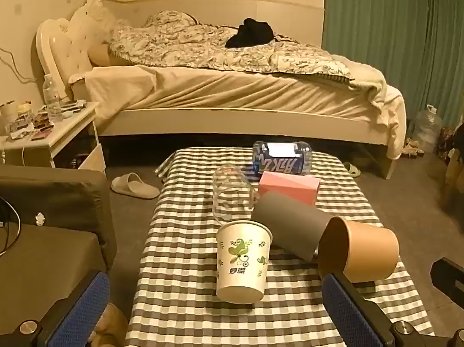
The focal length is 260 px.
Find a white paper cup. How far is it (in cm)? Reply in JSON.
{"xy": [244, 242], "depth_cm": 29.2}
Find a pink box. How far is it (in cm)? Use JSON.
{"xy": [303, 189], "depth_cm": 38.9}
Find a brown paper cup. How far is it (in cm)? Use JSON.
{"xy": [356, 249], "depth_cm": 26.4}
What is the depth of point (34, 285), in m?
0.501
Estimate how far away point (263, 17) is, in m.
2.178
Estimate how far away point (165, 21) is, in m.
1.582
